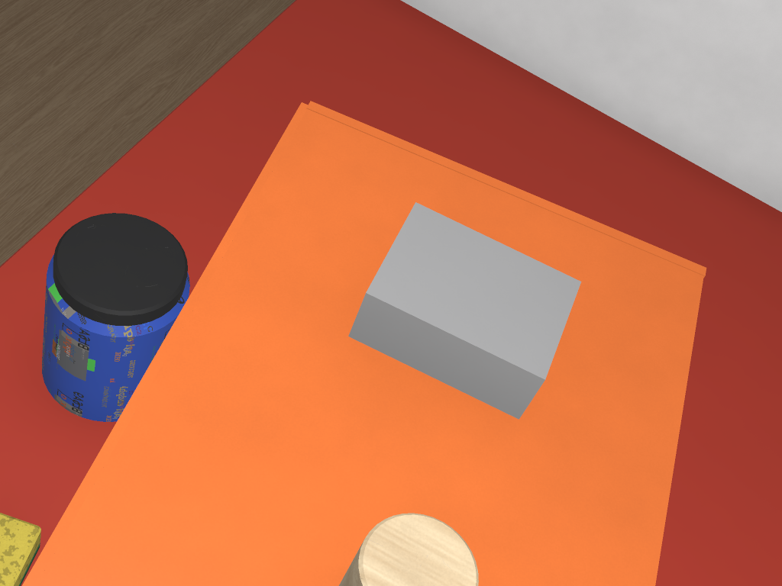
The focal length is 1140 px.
Give the 3D distance separating the spot at pixel (100, 363) and the block located at (466, 310). In metres, please. Digits only.

0.353

Which one is less deep in the scene, the jar located at (109, 310) or the block located at (466, 310)?

block

am i right that the spot at pixel (117, 62) is further from camera than the spot at pixel (563, 165)

yes

I'm wondering how far the jar located at (109, 310) is from the spot at pixel (644, 62). In metres, please. Digits only.

0.617

